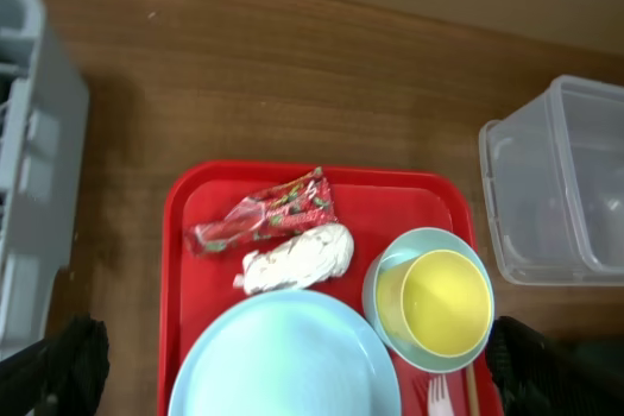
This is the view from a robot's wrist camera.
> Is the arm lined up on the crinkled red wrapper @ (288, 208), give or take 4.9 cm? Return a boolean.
False
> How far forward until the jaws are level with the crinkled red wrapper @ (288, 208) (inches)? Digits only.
9.2
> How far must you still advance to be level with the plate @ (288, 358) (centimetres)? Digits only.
15.7
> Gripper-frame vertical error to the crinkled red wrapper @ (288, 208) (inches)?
down by 3.2
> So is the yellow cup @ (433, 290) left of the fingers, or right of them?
right
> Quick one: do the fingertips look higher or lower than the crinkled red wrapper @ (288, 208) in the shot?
Lower
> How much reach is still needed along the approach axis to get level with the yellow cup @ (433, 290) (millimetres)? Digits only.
157
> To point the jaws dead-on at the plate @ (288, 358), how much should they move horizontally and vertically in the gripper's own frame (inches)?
left by 0.3, down by 7.1
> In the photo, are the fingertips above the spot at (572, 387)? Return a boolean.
True
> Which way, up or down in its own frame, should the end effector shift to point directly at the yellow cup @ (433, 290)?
down
